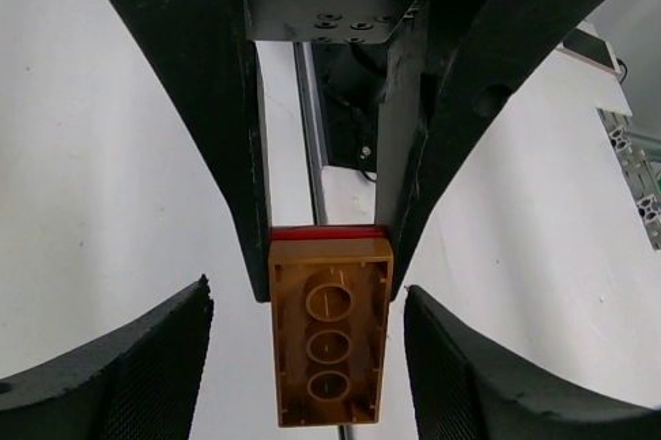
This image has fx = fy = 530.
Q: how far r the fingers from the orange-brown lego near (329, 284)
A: The orange-brown lego near (329, 284) lies roughly 13 millimeters from the fingertips.
